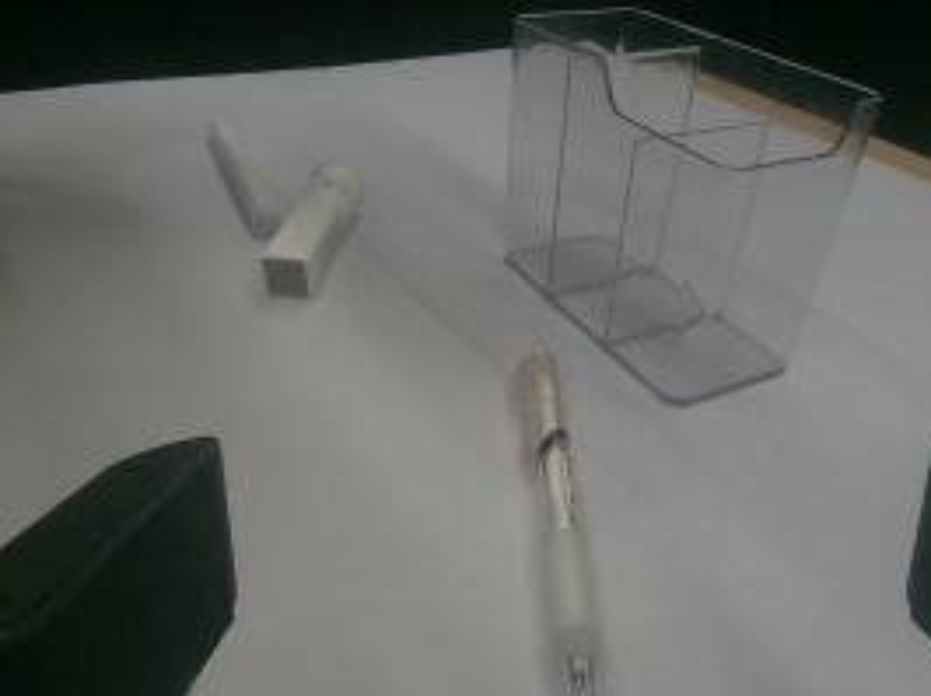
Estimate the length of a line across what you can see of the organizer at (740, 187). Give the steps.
True size ≈ 12.7 cm
Opposite edges: (513, 155), (824, 265)
Apparent size = sqrt((824 - 513)^2 + (265 - 155)^2) = 330 px
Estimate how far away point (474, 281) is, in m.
0.334
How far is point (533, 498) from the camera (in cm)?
23.2
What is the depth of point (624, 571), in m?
0.211
